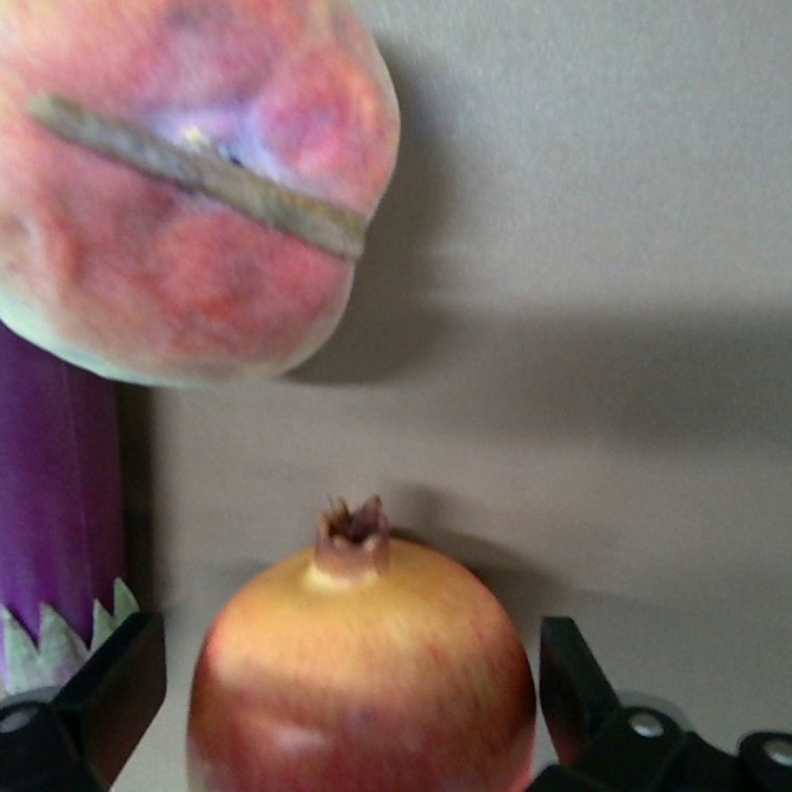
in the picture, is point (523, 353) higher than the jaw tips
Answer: yes
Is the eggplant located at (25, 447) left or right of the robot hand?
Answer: left
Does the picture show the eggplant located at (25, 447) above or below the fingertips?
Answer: above
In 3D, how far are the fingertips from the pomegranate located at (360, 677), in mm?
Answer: around 51 mm
